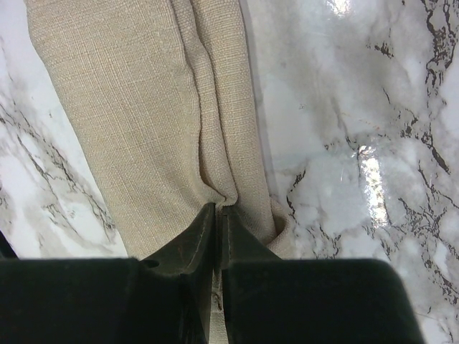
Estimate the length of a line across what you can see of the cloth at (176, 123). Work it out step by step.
True size ≈ 8.5 cm
Opposite edges: (81, 146), (254, 105)
Size in pixels = √((254 - 81)² + (146 - 105)²) = 178 px
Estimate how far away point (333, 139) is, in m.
0.127
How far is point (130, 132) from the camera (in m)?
0.130
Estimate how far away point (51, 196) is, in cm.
19.4
